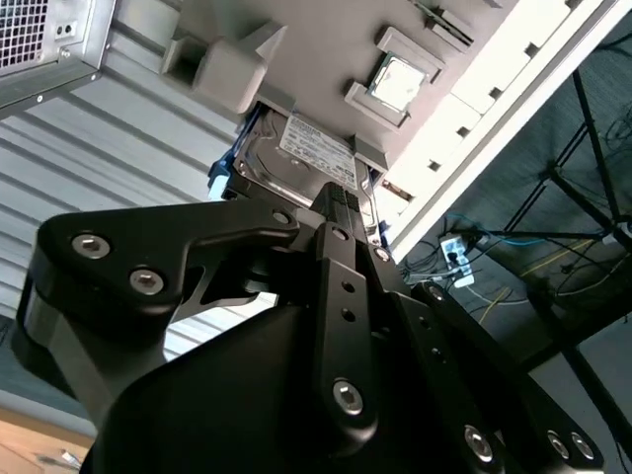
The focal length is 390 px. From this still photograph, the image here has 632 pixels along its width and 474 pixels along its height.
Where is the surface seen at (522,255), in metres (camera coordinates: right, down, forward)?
(0.754, 0.073, 1.404)

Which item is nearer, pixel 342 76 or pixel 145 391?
pixel 145 391

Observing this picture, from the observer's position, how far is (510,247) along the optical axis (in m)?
1.38

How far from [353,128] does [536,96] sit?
0.16 meters

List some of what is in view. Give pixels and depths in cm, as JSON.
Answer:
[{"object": "disk", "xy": [282, 163], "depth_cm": 24.3}]

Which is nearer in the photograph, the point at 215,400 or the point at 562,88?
the point at 215,400

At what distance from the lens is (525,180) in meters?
1.26

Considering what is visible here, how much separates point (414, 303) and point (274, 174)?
0.481ft

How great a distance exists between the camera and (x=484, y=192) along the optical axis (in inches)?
50.79

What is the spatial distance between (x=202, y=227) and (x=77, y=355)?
0.121 feet

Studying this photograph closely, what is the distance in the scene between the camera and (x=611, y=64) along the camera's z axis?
3.514ft

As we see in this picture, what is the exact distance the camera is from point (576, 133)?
1.07 meters

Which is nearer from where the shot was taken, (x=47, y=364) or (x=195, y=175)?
(x=47, y=364)

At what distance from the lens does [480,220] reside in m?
1.35

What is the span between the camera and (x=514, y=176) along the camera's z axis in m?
1.25

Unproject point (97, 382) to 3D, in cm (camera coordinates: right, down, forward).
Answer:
(-3.6, 2.4, 6.4)

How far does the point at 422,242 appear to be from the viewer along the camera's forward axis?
1.41 m

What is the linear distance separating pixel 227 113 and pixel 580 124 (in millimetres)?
1209
